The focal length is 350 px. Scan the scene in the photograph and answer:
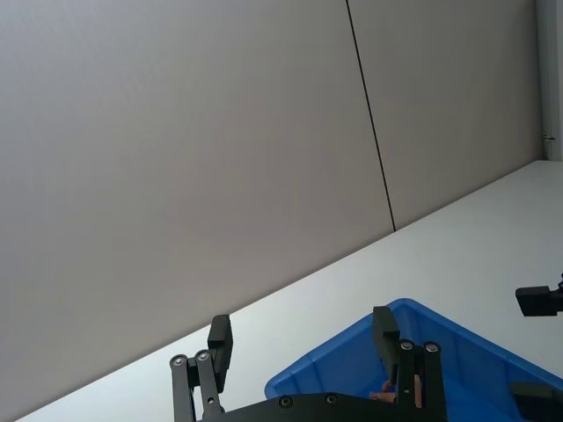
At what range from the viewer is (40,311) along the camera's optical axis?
0.470 metres

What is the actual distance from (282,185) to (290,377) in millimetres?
322

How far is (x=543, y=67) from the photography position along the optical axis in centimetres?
72.7

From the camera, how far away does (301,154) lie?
57.8 cm

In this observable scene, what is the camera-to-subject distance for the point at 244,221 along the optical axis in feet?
1.842

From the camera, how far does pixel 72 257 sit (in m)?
0.474

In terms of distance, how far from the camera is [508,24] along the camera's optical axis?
2.259ft

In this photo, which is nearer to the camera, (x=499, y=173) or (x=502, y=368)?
(x=502, y=368)

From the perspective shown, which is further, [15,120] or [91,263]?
[91,263]

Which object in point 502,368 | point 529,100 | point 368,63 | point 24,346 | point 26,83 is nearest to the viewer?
point 502,368

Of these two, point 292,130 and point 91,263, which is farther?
point 292,130

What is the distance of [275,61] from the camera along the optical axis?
53.4 cm

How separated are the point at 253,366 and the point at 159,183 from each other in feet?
0.929

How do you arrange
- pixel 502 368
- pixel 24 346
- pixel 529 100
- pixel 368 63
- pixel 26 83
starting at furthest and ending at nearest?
pixel 529 100 → pixel 368 63 → pixel 24 346 → pixel 26 83 → pixel 502 368

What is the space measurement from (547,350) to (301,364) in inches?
9.78

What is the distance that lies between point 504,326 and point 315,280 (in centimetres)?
28.3

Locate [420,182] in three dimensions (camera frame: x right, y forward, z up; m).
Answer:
(0.270, 0.683, 0.046)

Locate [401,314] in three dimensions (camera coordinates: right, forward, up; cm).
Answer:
(12.5, 36.5, -11.5)

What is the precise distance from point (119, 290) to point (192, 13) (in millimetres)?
409

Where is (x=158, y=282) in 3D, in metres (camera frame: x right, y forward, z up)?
(-0.189, 0.525, -0.117)

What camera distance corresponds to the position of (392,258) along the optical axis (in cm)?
58.4

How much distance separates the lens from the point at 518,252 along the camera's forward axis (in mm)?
499

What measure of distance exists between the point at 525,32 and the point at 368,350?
0.747 m
